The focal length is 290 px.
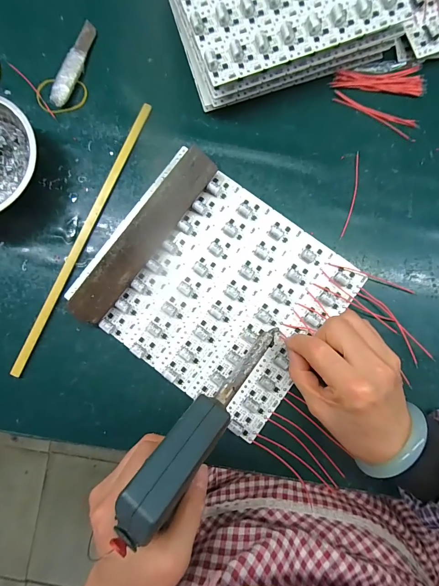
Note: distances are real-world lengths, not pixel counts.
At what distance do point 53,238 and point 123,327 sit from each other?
12.3 cm

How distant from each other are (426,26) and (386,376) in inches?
14.33

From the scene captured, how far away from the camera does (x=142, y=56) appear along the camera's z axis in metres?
0.332

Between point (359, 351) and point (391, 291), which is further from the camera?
point (391, 291)

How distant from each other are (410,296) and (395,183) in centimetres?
12.0

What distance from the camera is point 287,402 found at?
28.8cm

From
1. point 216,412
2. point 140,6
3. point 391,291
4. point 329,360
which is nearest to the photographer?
point 216,412

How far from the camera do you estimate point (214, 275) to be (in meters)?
0.302

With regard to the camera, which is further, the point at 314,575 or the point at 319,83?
the point at 319,83

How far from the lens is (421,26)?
1.013 feet

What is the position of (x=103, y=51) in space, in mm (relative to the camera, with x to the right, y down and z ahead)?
(-132, -275, 335)

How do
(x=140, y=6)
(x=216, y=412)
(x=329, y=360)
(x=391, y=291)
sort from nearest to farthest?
(x=216, y=412) < (x=329, y=360) < (x=391, y=291) < (x=140, y=6)

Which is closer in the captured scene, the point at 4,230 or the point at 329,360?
the point at 329,360

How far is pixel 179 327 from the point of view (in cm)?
29.7

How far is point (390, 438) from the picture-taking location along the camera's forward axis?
0.712 ft

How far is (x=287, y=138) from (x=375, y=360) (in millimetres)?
242

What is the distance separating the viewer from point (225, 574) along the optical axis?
8.09 inches

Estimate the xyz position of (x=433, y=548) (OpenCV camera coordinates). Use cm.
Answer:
(25.1, 30.0, 34.5)

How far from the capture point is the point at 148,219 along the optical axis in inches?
11.36

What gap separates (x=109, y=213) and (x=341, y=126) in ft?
0.876

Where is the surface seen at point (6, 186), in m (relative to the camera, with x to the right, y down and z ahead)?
(-0.227, -0.113, 0.312)

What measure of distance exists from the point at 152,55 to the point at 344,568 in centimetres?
54.0

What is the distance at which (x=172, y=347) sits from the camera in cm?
29.6
